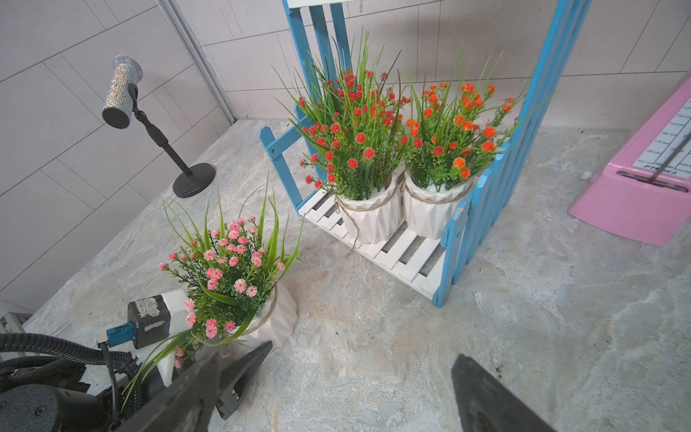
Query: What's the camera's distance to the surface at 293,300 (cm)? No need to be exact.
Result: 36 centimetres.
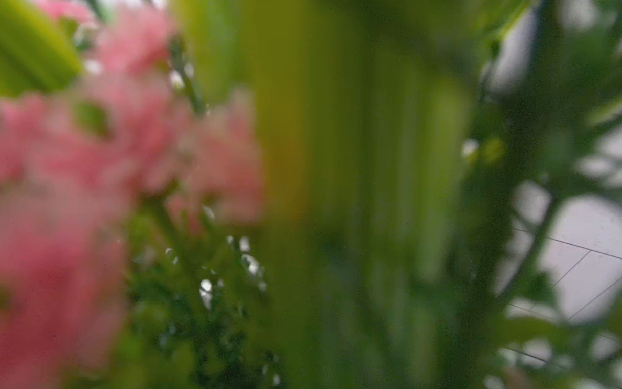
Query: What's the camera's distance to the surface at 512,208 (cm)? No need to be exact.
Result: 7 centimetres.
